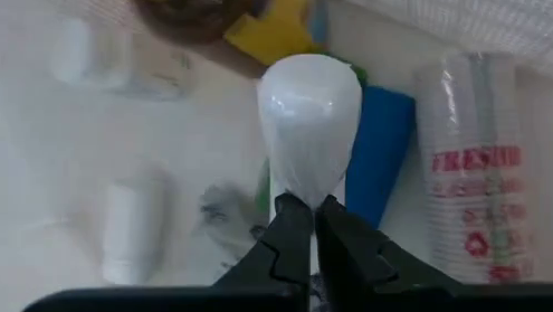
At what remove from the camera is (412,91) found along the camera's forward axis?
0.20 metres

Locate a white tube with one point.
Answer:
[307,122]

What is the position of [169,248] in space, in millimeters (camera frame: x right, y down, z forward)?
(-83, 72, 283)

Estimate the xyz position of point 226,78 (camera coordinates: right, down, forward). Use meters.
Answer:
(-0.037, -0.057, 0.269)

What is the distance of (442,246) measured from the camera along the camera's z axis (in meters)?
0.17

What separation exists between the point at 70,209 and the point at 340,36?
0.935 ft

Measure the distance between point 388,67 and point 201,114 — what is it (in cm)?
14.0

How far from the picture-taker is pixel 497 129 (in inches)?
6.42

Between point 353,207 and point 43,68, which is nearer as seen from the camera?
point 353,207

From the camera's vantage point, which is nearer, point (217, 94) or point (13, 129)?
point (217, 94)

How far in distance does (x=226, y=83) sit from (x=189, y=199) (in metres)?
0.09

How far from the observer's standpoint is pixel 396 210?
20.9 cm

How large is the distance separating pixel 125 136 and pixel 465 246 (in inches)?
10.39

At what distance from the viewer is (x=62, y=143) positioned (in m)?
0.35

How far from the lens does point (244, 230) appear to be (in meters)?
0.25

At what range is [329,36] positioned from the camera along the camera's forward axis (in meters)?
0.23

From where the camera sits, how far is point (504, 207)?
0.16 metres
